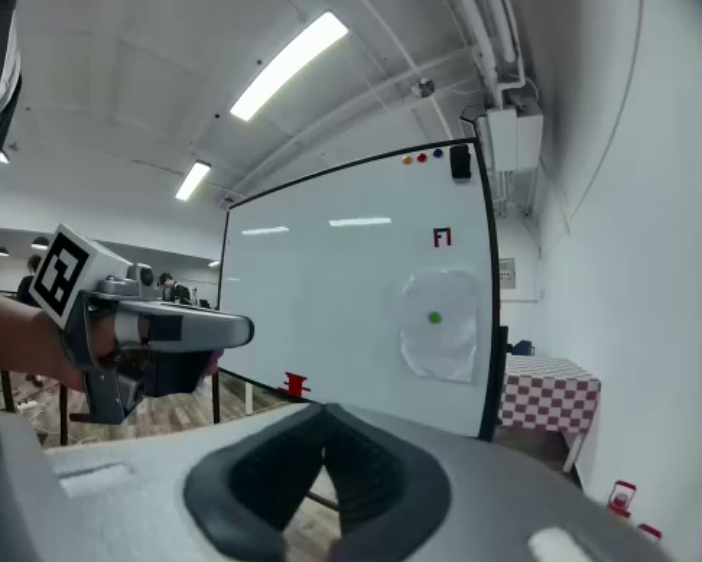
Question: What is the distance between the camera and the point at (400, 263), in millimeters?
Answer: 660 mm

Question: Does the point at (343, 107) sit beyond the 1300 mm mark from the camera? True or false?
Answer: true

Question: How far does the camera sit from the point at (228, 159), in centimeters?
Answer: 315.4 cm

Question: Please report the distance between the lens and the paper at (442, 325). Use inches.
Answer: 22.8 in

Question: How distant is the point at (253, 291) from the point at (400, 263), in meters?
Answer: 0.650 m

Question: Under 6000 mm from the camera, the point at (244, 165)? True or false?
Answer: true

